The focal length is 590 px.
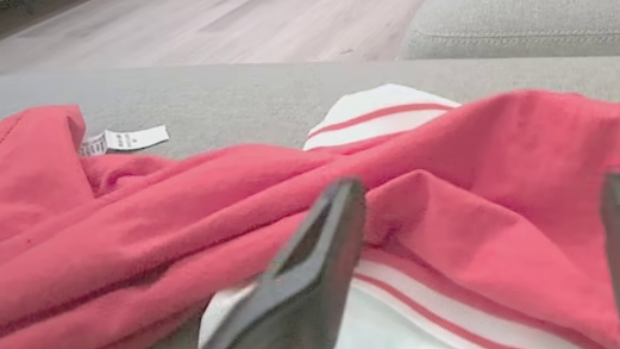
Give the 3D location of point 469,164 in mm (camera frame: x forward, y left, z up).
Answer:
(233, -64, 4)

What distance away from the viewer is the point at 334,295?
0.092m

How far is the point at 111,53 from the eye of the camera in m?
1.911

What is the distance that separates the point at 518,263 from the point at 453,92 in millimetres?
211

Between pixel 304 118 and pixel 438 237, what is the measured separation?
186 mm

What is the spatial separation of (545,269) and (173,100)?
342mm

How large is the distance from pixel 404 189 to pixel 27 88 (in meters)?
0.469

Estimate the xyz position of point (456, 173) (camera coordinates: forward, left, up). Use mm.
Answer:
(232, -58, 0)

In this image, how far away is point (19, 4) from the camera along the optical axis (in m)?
2.698

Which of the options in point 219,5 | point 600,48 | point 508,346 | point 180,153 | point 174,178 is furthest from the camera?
point 219,5

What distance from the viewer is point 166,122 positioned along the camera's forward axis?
16.65 inches

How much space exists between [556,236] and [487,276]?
1.87 inches

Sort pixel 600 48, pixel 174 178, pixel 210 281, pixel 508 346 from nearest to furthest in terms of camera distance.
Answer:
pixel 508 346
pixel 210 281
pixel 174 178
pixel 600 48

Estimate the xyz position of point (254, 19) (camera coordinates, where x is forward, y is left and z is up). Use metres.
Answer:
(1.929, 0.167, 0.485)

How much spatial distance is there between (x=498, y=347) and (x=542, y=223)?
0.058 metres

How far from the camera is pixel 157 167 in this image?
0.325 metres

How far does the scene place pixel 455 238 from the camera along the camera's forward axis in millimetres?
201

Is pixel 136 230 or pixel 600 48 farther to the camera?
pixel 600 48

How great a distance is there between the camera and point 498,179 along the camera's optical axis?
0.230 meters

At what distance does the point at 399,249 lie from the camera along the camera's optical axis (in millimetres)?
221

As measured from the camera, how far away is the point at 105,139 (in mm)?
407

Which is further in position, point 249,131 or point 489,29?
point 489,29

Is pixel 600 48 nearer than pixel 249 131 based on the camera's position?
No
